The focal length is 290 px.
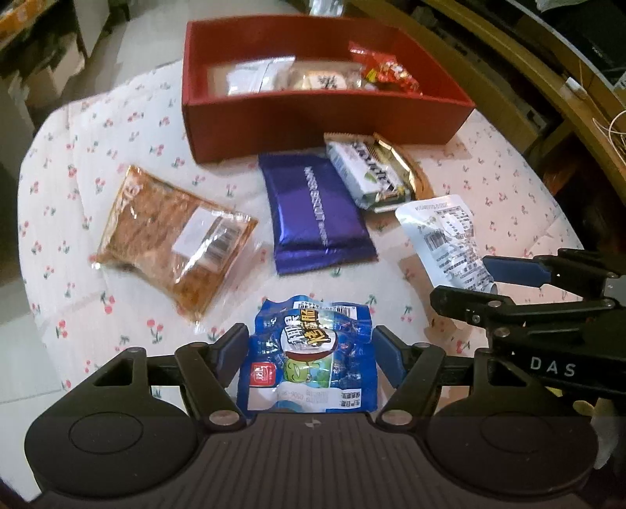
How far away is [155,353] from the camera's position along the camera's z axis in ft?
0.558

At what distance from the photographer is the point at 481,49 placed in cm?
37.5

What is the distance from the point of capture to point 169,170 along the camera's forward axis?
0.225m

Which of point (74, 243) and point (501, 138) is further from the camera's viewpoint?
point (501, 138)

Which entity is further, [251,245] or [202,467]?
[251,245]

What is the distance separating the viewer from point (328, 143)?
23.7 cm

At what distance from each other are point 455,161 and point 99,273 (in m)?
0.371

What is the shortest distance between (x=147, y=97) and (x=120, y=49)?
3.299ft

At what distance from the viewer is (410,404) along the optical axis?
6.5 centimetres

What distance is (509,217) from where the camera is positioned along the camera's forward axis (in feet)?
0.932

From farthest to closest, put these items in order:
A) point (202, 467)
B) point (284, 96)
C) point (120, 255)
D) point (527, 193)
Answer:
point (527, 193) > point (284, 96) > point (120, 255) > point (202, 467)

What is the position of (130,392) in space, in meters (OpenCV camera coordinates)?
(-0.048, 0.034, 0.061)

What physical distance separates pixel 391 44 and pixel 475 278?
35.9 centimetres

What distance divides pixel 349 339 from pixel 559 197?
48.2cm

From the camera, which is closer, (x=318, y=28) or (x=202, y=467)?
(x=202, y=467)

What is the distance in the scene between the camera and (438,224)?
18.0cm

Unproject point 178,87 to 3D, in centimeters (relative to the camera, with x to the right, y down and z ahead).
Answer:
(-15.6, -20.6, 27.0)

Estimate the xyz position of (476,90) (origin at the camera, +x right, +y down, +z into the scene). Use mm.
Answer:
(279, -294, 375)

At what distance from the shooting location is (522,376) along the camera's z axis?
0.068 meters

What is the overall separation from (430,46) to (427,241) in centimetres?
49.5

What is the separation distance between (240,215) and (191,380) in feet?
0.431

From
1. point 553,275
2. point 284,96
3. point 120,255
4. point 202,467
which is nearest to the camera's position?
point 202,467

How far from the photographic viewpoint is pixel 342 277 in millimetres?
217
